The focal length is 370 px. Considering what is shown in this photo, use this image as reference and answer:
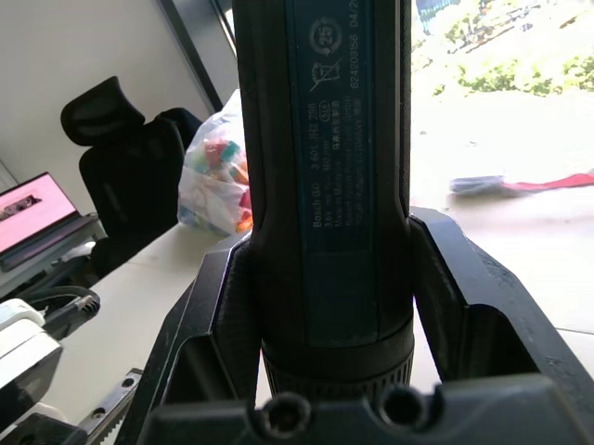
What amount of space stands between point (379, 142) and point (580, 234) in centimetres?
29.2

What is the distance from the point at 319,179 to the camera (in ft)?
0.223

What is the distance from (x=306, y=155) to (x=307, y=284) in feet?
0.085

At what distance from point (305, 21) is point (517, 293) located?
0.192 ft

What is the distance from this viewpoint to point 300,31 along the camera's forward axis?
6.2cm

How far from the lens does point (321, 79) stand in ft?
0.209

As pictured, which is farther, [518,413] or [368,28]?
[368,28]

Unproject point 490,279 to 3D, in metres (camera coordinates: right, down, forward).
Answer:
(0.033, 0.010, 0.062)

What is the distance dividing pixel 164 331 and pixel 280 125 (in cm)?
4.2

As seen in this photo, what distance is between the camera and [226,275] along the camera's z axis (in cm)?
7.2

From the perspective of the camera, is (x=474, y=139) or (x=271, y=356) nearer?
(x=271, y=356)

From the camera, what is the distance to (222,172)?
51.0 centimetres

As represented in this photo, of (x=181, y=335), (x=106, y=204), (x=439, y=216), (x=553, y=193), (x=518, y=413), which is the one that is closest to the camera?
(x=518, y=413)

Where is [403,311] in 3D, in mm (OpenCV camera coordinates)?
(23, 20, 80)

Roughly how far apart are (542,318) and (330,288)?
0.037 metres

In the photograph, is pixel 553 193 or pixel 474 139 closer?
pixel 553 193

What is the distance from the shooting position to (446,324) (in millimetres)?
63

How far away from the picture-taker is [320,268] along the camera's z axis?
2.87 inches

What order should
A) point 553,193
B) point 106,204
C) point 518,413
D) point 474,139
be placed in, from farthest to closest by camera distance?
point 106,204 > point 474,139 > point 553,193 > point 518,413

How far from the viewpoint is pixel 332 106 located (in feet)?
0.212

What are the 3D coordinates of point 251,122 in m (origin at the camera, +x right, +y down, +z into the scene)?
(-0.009, -0.019, 0.070)

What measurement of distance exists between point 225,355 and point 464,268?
0.145 ft

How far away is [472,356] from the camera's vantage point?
60mm
